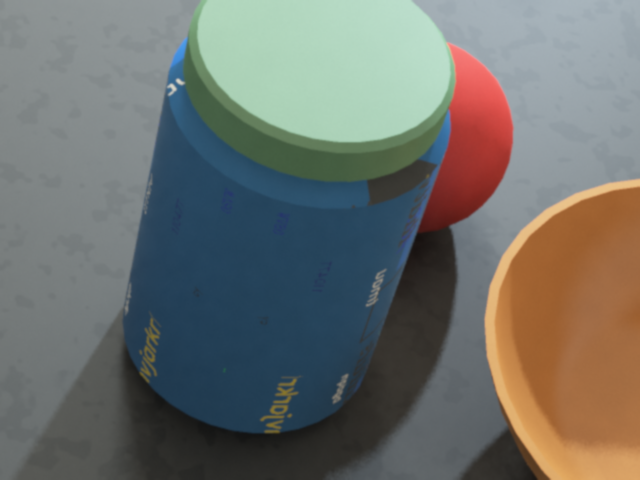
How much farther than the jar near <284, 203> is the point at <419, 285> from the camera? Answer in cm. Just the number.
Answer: 13.7
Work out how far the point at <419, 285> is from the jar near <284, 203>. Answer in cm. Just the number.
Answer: 14.6
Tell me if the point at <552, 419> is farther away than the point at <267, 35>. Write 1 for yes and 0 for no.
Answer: 1
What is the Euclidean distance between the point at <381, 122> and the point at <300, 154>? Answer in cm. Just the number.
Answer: 2.4
